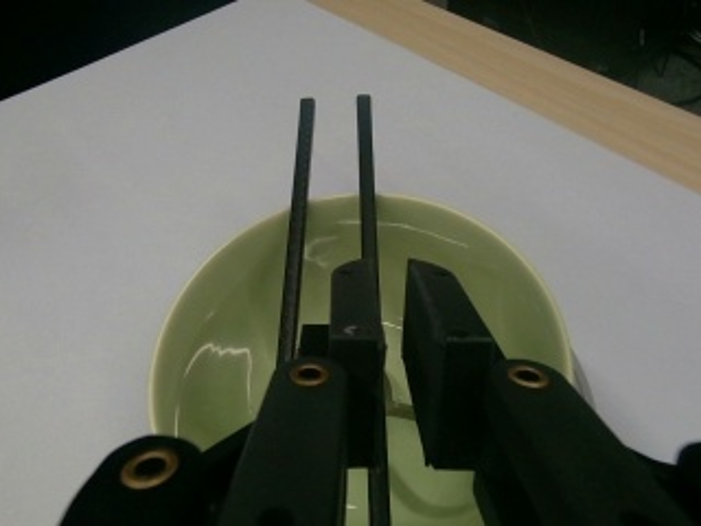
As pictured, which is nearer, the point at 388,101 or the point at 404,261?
the point at 404,261

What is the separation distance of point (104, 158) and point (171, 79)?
0.095m

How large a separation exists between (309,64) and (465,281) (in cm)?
25.8

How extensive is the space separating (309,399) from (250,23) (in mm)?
425

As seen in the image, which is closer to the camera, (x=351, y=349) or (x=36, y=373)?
(x=351, y=349)

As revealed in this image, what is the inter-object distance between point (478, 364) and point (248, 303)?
0.397 ft

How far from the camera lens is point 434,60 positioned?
38.9 cm

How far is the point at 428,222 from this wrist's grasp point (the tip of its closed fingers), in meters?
0.069

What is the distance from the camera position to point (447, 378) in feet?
0.242

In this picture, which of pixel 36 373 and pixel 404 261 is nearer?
pixel 404 261

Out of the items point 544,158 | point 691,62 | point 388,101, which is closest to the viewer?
point 544,158

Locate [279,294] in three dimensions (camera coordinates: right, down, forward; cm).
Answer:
(-2.8, 1.3, 18.8)

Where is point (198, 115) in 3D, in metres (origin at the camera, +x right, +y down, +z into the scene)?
(-0.108, -0.105, 0.335)

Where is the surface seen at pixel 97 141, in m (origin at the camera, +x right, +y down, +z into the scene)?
(-0.176, -0.085, 0.326)

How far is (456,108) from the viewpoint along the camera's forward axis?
318 mm

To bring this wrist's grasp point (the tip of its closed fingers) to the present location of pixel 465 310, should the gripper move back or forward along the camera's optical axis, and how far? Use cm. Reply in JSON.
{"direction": "back", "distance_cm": 3.0}

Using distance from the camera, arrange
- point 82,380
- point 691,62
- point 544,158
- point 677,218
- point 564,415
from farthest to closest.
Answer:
point 691,62
point 544,158
point 677,218
point 82,380
point 564,415

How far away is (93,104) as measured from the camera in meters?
0.354

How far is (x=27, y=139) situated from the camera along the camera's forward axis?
33.4 cm

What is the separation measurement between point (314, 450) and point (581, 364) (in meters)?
0.182

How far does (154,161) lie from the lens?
0.308m

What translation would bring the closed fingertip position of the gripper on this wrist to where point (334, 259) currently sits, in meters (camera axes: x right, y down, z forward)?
(-0.013, -0.008, 0.078)

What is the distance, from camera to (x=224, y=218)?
0.272m

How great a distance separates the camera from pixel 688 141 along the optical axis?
315 mm

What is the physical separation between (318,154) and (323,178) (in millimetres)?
22

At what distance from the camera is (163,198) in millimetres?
286

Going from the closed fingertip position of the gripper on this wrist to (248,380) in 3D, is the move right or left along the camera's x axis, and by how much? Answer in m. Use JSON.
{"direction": "left", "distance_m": 0.046}
